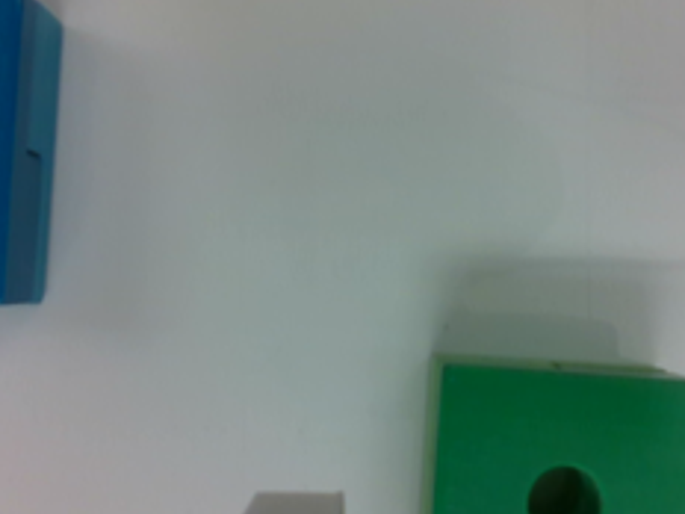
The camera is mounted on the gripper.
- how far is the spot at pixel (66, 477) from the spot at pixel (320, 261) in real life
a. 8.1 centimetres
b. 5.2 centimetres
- a
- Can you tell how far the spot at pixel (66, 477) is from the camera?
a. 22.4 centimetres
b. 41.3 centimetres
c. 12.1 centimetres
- a
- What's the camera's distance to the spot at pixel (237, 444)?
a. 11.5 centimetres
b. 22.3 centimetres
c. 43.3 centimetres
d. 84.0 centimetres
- b
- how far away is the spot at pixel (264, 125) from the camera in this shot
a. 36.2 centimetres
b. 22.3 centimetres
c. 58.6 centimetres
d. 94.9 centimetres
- b
